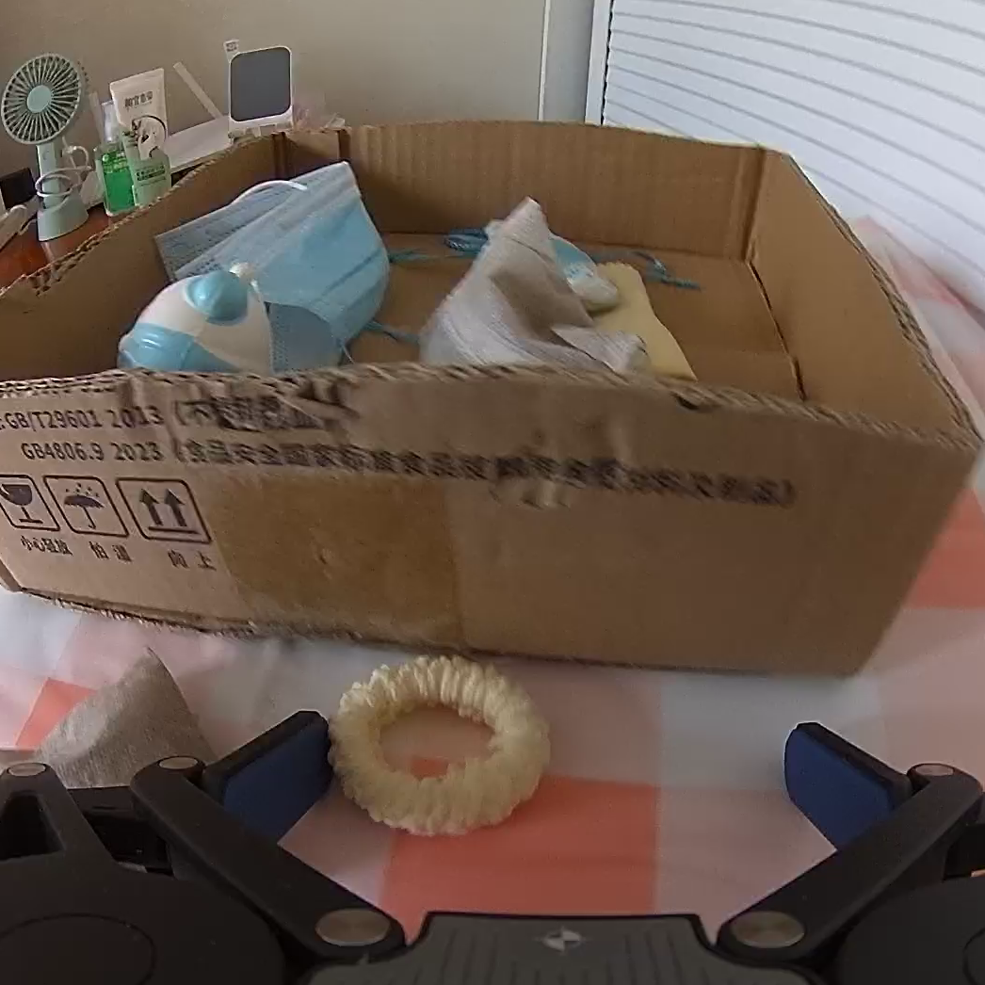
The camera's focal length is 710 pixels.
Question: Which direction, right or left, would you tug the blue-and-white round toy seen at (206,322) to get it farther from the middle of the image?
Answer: left

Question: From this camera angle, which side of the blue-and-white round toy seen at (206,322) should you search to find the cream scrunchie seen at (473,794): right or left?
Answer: right

